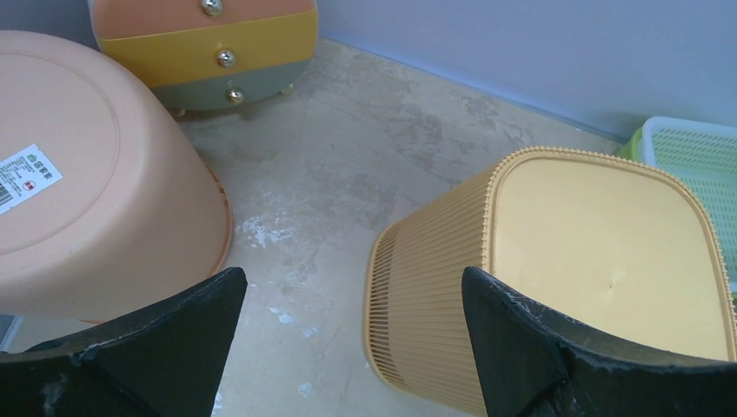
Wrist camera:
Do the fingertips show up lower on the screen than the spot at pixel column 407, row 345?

No.

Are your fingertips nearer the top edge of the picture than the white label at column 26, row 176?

No.

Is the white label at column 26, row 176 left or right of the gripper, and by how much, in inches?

Left 8.9in.

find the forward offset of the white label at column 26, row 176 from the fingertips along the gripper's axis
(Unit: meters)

Approximately 0.103m.

